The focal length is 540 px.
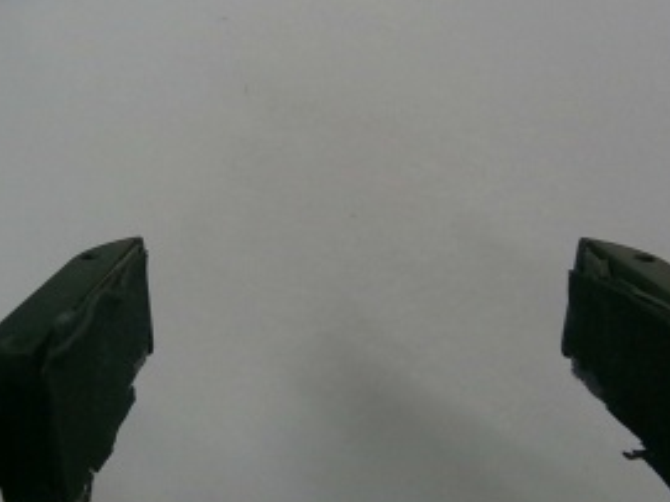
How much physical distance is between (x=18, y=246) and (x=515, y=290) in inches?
6.36

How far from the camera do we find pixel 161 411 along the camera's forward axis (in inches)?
6.00

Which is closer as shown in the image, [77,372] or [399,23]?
[77,372]

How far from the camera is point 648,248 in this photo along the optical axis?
194 mm

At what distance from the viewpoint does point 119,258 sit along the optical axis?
0.288ft

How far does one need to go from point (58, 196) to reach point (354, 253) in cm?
10.1

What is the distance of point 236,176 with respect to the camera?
185 mm

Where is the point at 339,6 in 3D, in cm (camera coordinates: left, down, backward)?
(-0.2, -10.3, -22.2)

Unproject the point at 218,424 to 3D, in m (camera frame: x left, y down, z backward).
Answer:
(0.033, 0.049, -0.153)

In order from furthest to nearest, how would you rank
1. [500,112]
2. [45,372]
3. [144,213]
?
[500,112], [144,213], [45,372]

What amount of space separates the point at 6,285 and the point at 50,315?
0.109 m

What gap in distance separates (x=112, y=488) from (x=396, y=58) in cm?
18.0

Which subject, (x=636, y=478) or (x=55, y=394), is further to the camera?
(x=636, y=478)

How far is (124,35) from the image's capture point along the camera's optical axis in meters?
0.204

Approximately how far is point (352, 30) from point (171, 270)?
12.3 centimetres

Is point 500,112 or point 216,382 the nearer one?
point 216,382

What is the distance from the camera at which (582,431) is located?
0.165 m

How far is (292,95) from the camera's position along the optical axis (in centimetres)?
20.2

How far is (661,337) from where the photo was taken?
79mm

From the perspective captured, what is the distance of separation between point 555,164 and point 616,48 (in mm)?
72

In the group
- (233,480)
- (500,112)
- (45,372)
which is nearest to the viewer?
(45,372)

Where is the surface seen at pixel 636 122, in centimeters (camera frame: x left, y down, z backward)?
(-12.0, -5.1, -21.7)

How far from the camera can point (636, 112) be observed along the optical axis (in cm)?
21.9
